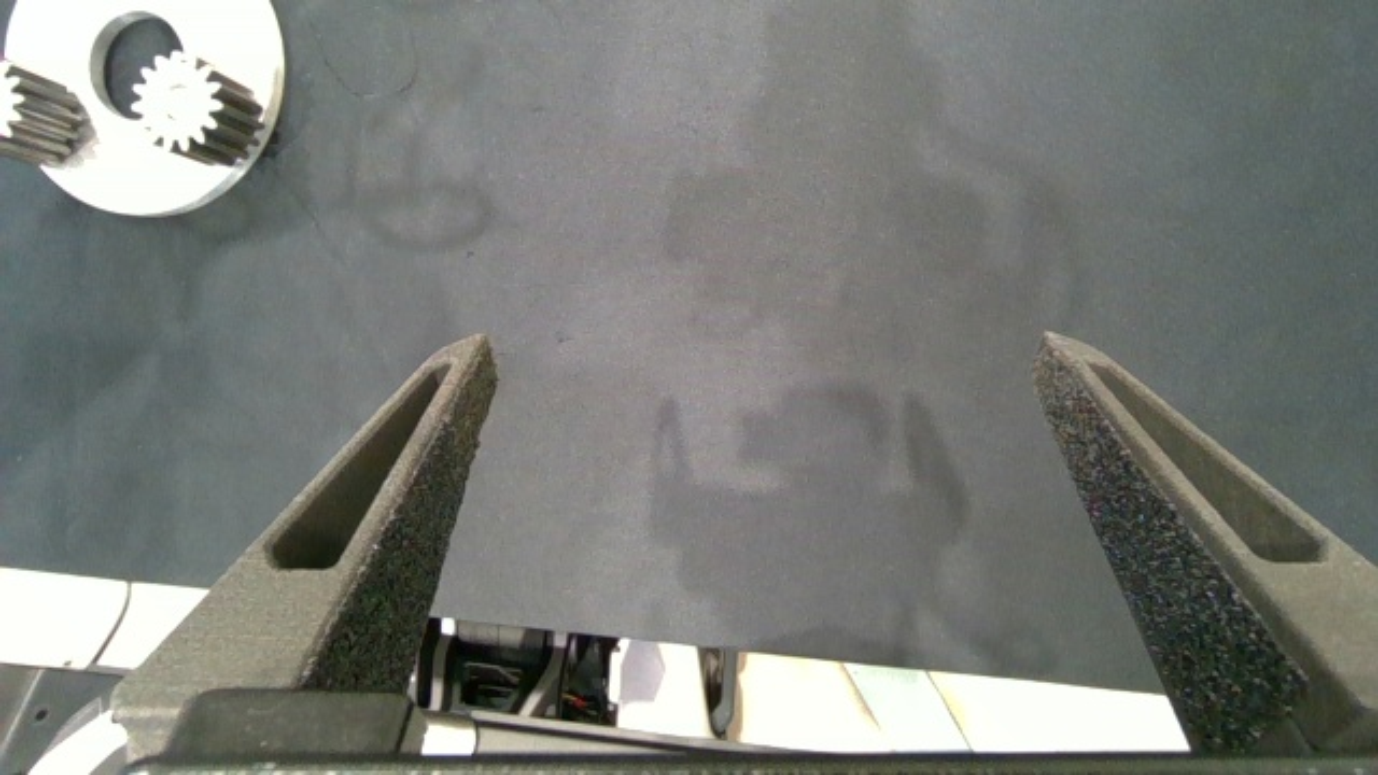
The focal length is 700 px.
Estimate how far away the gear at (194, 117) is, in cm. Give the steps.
True span ≈ 3.8 cm
Endpoints: (177, 152), (217, 73)
Apparent span = √((217 − 177)² + (152 − 73)²) = 89 px
Depth = focal length × true span ÷ apparent span = 700 × 3.8 ÷ 89 = 29.9 cm
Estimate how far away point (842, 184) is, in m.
0.29
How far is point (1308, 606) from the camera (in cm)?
7.0
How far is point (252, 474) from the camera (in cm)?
32.9
